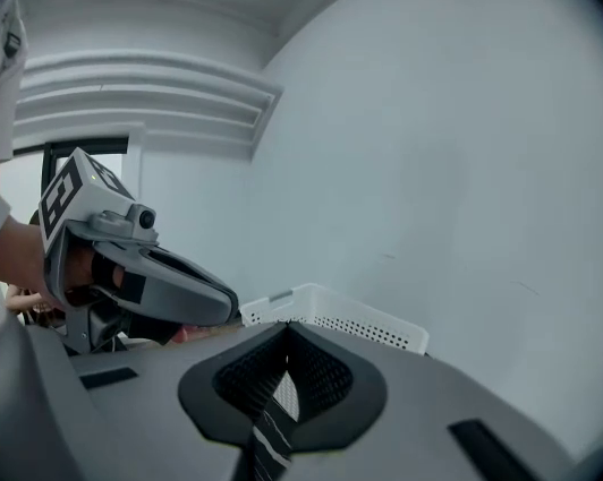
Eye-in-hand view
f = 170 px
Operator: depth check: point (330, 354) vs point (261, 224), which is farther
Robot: point (261, 224)
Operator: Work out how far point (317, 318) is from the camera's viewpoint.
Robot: 52.2 cm
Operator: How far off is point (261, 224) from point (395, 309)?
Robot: 108.3 cm
